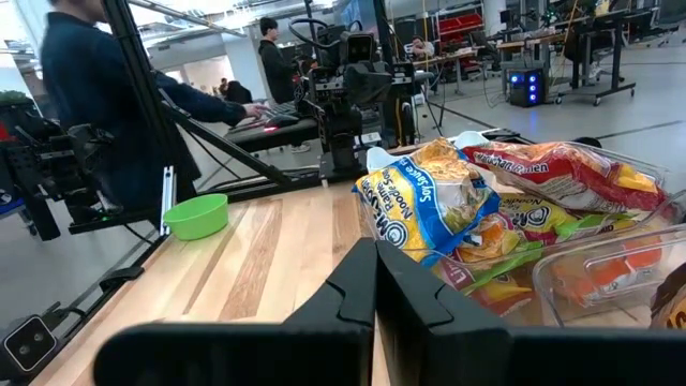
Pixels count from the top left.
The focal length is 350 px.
**farther from camera: the point at (658, 62) or the point at (464, 227)?**
The point at (658, 62) lies farther out.

**Please report the distance between the lens and the point at (621, 118). [feet]**
It's 11.4 feet away.

**What distance separates the point at (644, 131) from the camera, in feet?**
I'd estimate 10.0 feet.

**Is the point at (369, 15) farther from the camera than the point at (457, 222), or is it the other way around?**
That's the point at (369, 15).

**need distance the point at (644, 131) to the point at (658, 62)
[feet]**
approx 11.1 feet

